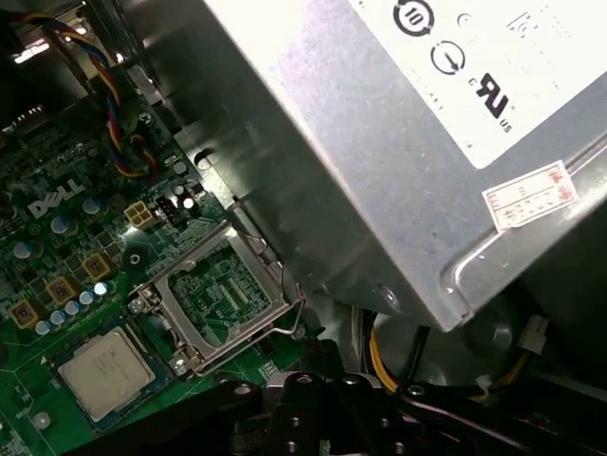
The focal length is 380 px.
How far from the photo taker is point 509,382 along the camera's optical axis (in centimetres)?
19.7

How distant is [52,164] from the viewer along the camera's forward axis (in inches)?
7.27

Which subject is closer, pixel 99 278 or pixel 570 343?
pixel 99 278

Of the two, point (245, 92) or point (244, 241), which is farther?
point (244, 241)

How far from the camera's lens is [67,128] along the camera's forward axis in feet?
0.614

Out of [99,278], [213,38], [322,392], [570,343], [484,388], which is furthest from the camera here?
[570,343]

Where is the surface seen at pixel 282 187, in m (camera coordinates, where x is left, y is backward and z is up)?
(0.005, -0.088, 0.009)

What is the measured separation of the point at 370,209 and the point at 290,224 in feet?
0.194

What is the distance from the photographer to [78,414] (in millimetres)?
172

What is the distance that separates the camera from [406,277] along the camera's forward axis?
54 millimetres

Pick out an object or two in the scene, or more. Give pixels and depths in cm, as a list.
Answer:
- grey power supply box (380, 142): 5.6 cm
- socket (219, 295): 18.8 cm
- cpu (105, 372): 17.0 cm

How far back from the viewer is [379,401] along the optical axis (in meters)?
0.104

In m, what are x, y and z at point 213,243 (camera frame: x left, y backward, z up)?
(0.045, -0.190, -0.008)

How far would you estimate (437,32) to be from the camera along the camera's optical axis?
5.9cm

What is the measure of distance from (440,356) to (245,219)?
0.435ft

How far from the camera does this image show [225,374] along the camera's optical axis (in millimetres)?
183

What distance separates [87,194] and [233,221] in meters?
0.074

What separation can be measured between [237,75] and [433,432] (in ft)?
0.320
